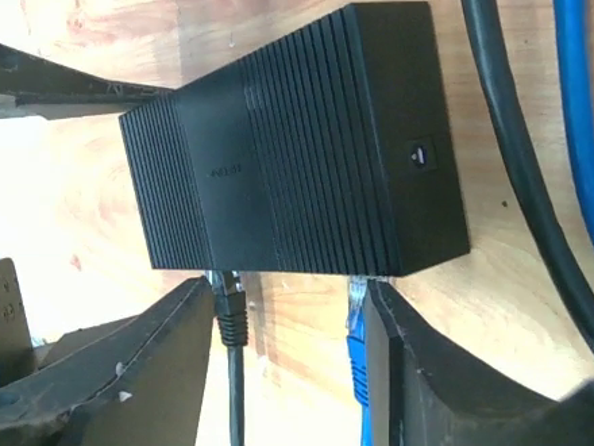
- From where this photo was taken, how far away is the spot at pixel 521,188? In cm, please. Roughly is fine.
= 12
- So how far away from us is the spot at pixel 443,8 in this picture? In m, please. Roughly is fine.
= 0.14
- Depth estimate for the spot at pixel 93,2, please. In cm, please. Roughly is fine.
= 30
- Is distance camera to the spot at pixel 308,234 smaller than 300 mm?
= Yes
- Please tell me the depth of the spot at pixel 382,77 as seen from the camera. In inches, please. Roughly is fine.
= 5
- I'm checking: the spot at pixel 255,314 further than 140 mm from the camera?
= Yes
